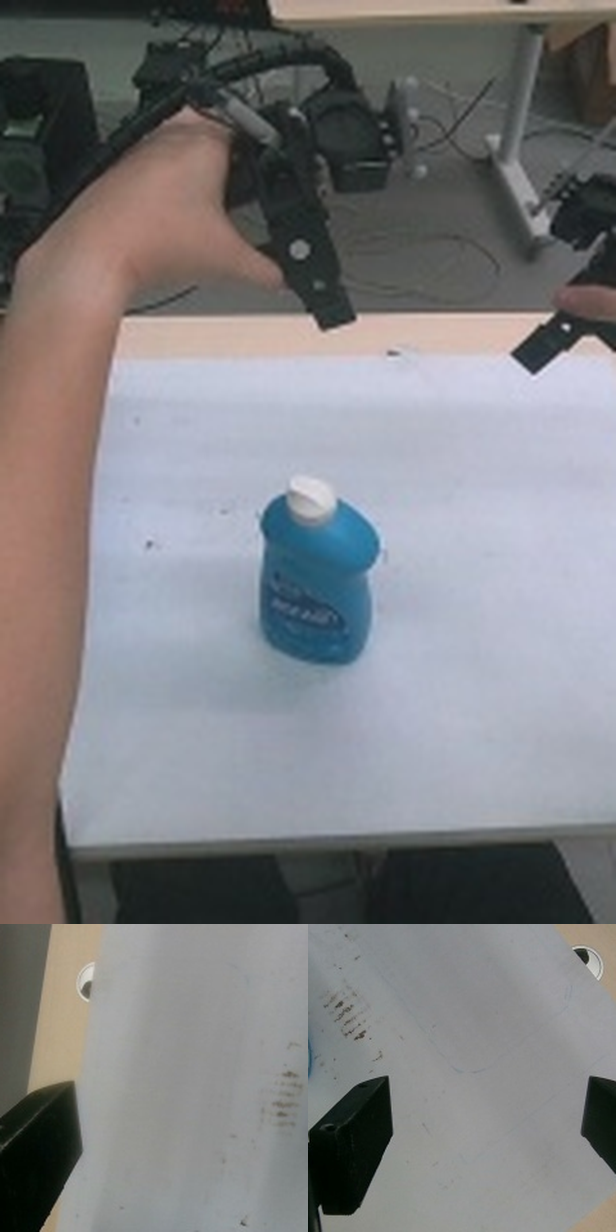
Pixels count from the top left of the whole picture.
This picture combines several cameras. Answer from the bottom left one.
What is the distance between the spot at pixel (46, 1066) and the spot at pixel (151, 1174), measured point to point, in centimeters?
22.0cm
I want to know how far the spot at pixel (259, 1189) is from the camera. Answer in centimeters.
36.6cm
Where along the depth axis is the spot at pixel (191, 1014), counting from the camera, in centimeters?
39.8cm
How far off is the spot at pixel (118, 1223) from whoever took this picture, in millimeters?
427mm
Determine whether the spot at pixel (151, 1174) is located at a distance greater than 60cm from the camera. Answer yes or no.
no
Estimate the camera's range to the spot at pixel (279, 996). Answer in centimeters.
36.3cm
